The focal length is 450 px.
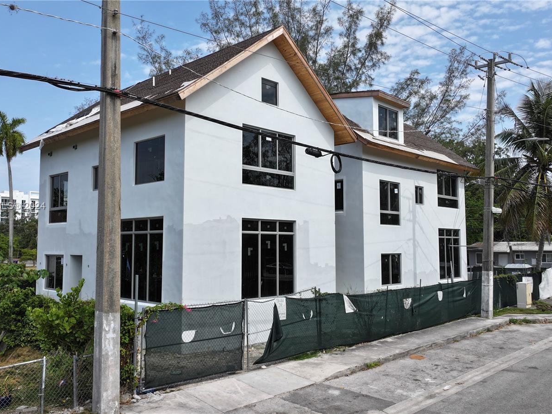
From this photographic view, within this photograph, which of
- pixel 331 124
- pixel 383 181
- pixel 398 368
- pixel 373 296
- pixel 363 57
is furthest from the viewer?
pixel 363 57

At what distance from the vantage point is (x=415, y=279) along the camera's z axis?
2010 cm

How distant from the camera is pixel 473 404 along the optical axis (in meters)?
8.03

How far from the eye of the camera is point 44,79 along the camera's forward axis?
653 cm

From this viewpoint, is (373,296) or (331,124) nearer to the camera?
(373,296)

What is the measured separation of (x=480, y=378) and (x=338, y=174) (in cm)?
1030

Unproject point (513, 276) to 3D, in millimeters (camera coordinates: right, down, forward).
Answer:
(11280, 3308, 21777)

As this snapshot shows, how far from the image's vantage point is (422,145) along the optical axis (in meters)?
22.7

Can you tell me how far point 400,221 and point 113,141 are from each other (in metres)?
14.7

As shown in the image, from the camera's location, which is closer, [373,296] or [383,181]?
[373,296]

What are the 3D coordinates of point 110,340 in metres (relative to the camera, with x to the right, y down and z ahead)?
(-2.62, 2.11, 7.12)

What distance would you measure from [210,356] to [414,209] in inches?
544

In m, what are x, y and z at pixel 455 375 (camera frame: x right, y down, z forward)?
(3.91, 3.67, 9.97)

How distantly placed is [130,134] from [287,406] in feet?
30.9

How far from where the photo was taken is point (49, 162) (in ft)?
58.5

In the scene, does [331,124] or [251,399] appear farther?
[331,124]

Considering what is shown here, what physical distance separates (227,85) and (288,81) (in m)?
2.67

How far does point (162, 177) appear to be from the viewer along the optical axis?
12545 millimetres

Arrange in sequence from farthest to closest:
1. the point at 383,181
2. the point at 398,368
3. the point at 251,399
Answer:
1. the point at 383,181
2. the point at 398,368
3. the point at 251,399

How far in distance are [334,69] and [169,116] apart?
79.4ft

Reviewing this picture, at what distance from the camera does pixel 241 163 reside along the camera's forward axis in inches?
522

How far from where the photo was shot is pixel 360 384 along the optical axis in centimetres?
912

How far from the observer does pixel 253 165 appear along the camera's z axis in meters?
13.7
